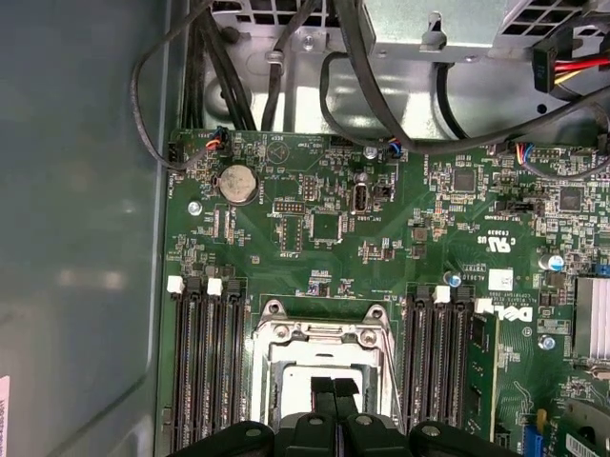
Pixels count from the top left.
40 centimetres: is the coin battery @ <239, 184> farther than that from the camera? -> Nope.
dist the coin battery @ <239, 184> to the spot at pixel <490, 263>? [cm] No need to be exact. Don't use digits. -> Fourteen centimetres.
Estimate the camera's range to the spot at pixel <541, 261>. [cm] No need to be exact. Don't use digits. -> Twenty centimetres.
